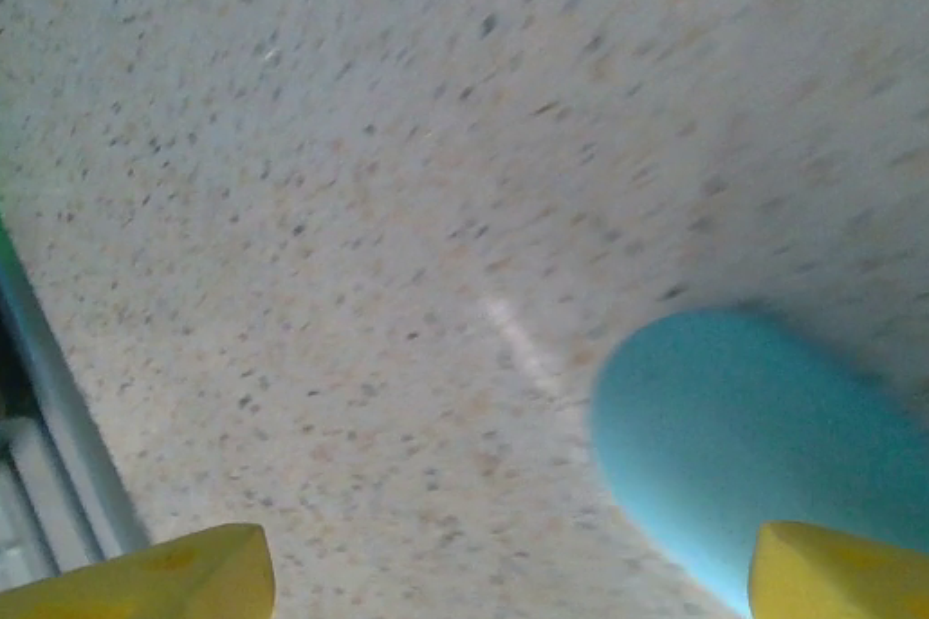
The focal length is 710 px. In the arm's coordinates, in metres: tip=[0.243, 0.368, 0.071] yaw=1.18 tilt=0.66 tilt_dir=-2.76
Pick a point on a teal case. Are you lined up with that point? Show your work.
Teal case: pixel (760, 453)
Spot straight below the gripper: (646, 463)
Error right in the image ≈ 0.025 m
Error up in the image ≈ 0.008 m
Image right, in the arm's axes = (cos(yaw), sin(yaw)) = (cos(1.18), sin(1.18)) = (0.381, 0.925)
Image up, in the arm's axes = (-sin(yaw), cos(yaw)) = (-0.925, 0.381)
Move = error right * image right + error up * image up = 0.025 * (0.381, 0.925) + 0.008 * (-0.925, 0.381) = (0.002, 0.026) m
Goal = tip + move = (0.243, 0.368) + (0.002, 0.026) = (0.245, 0.394) m
Distance to move = sqrt(0.002^2 + 0.026^2) = 0.026 m
Lined up (within 0.02 m)? 0.026 >= 0.02, so no
